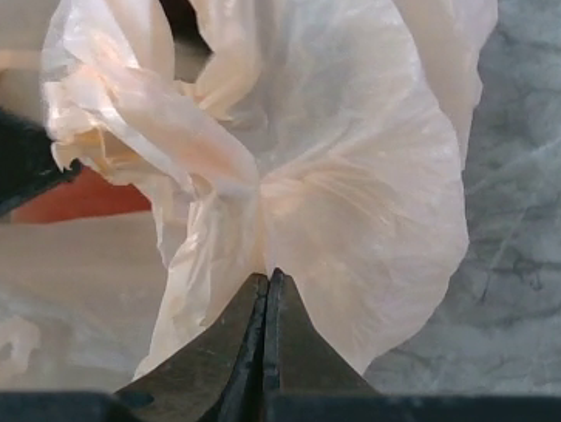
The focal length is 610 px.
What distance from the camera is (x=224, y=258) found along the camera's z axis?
155mm

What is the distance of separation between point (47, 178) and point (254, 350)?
10.6cm

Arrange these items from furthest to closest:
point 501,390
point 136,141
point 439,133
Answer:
point 501,390 → point 439,133 → point 136,141

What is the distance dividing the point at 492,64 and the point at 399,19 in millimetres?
108

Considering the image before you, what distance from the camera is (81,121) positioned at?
0.145 meters

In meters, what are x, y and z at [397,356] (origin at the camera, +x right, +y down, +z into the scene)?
(0.047, 0.058, 0.243)

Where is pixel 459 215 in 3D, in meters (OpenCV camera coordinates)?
(0.051, 0.001, 0.171)

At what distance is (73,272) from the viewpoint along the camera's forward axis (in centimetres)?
24.7

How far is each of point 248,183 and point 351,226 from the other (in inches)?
1.38

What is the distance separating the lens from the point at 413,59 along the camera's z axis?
16.4cm

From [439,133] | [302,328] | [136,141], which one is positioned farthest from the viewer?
[439,133]

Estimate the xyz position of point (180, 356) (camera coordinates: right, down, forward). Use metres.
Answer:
(-0.015, 0.022, 0.094)

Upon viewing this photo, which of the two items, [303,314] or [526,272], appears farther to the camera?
[526,272]

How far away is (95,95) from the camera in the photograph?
143 mm

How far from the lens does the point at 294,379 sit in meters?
0.084

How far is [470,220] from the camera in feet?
0.802

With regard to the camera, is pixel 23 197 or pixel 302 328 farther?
pixel 23 197

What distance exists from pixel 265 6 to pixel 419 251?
0.265 feet

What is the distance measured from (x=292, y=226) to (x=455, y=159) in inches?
1.95

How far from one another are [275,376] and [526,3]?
0.229m

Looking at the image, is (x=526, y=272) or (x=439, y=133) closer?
(x=439, y=133)

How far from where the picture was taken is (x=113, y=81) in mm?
144

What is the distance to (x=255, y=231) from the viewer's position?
16.2 cm
